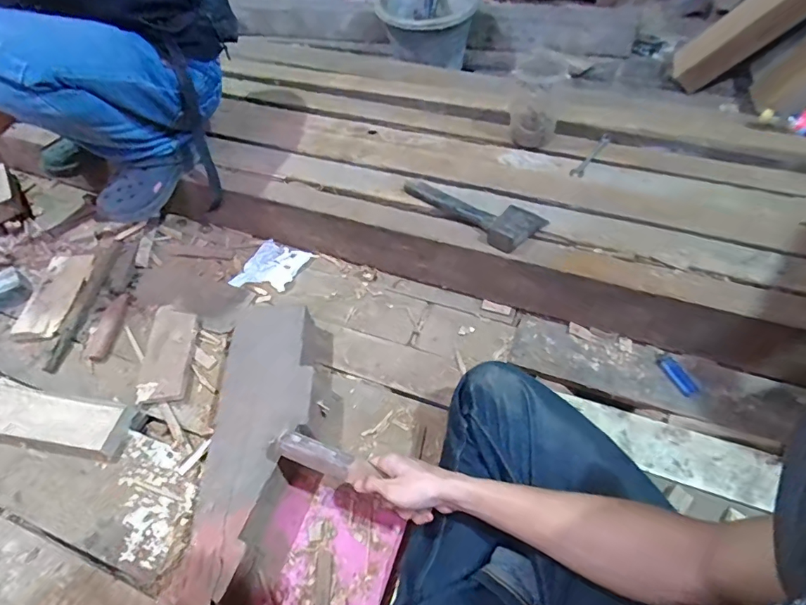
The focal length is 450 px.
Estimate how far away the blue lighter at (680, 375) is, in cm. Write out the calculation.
Endpoints: (660, 355), (695, 394)
Real span ≈ 8.8 cm
Span in pixels = sqrt((695 - 660)^2 + (394 - 355)^2) = 52 px
Distance from the camera = focal length * real span / span in pixels = 450 * 8.8 / 52 = 76.2 cm
